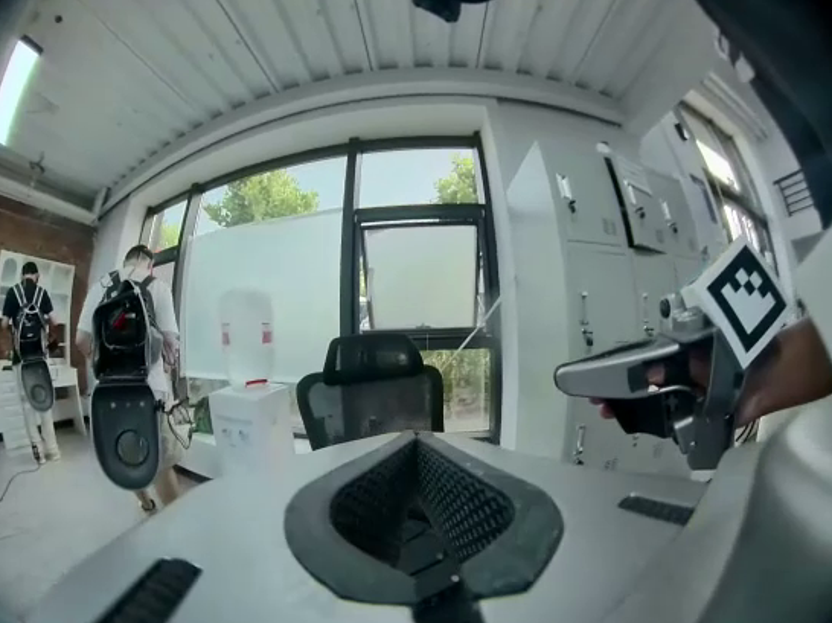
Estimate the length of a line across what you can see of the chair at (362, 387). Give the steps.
True size ≈ 50.9 cm
Opposite edges: (298, 396), (441, 376)
Apparent size = √((441 - 298)² + (396 - 376)²) = 144 px
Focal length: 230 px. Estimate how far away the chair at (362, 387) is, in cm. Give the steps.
Depth = focal length · true size / apparent size = 230 · 50.9 / 144 = 81.3 cm
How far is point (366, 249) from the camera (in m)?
1.522
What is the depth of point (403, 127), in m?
1.357
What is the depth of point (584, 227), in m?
0.641
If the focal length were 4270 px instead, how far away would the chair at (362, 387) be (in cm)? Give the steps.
Depth = focal length · true size / apparent size = 4270 · 50.9 / 144 = 1509.3 cm
